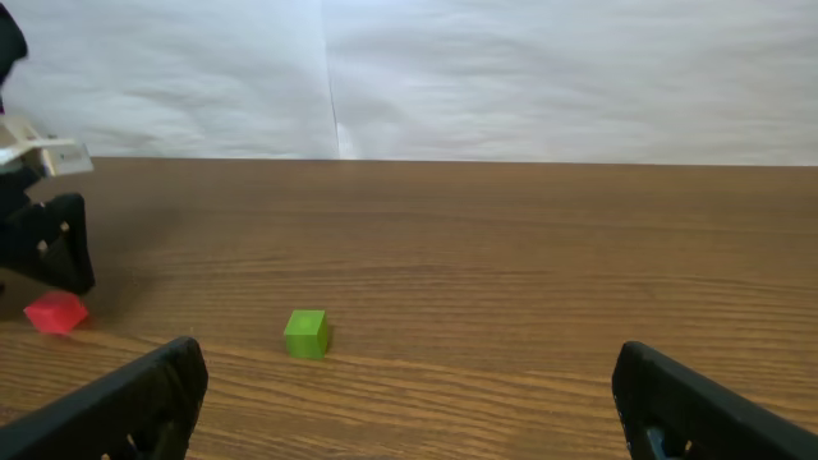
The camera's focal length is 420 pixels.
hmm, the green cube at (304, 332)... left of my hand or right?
left

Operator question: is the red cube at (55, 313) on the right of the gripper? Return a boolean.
false

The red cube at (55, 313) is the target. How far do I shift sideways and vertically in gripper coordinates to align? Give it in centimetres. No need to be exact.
left: 31 cm; down: 16 cm

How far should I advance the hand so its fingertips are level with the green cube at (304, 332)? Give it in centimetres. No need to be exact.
17 cm

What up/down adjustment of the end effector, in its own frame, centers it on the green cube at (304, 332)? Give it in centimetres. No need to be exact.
down: 14 cm

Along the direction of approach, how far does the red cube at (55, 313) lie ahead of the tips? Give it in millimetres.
204 mm

